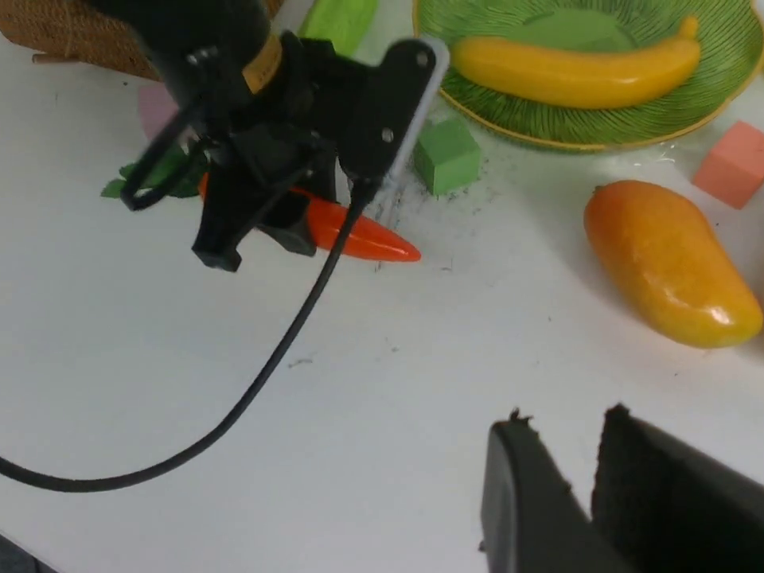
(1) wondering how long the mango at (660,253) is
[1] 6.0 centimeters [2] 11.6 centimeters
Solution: [2] 11.6 centimeters
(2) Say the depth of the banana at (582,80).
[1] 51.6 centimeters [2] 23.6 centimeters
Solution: [1] 51.6 centimeters
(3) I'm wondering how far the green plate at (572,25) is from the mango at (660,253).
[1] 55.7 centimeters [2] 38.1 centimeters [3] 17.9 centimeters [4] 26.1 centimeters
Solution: [4] 26.1 centimeters
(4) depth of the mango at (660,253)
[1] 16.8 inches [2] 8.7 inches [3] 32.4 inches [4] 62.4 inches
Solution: [1] 16.8 inches
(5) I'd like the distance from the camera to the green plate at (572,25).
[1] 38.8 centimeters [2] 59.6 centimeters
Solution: [2] 59.6 centimeters
